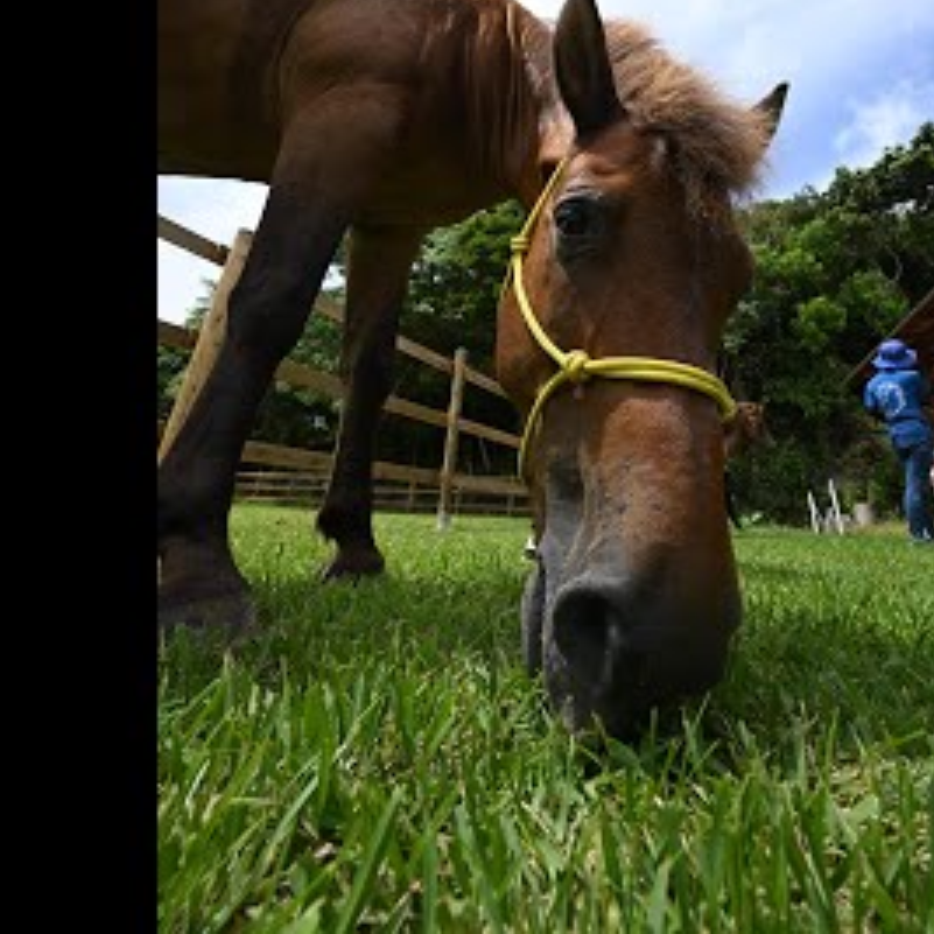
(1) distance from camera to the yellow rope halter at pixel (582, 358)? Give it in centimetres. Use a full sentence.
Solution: Seen from the camera, the yellow rope halter at pixel (582, 358) lies at a depth of 90.0 cm.
